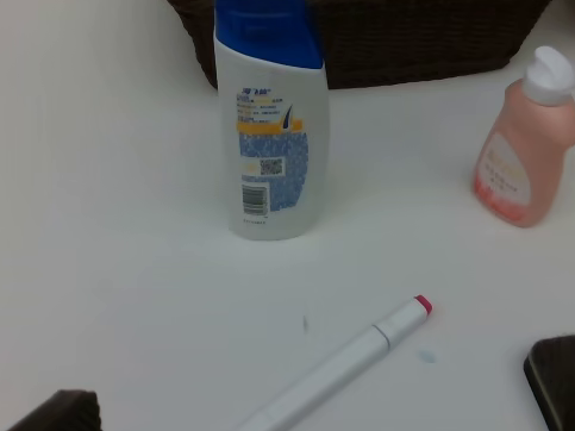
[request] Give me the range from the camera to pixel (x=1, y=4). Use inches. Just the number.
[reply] 25.0
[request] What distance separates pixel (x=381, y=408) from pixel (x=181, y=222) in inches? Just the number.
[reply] 7.3
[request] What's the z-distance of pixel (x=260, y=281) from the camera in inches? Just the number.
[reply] 18.4
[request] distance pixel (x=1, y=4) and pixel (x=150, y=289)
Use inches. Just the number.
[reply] 12.8
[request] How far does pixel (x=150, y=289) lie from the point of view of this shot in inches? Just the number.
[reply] 18.1
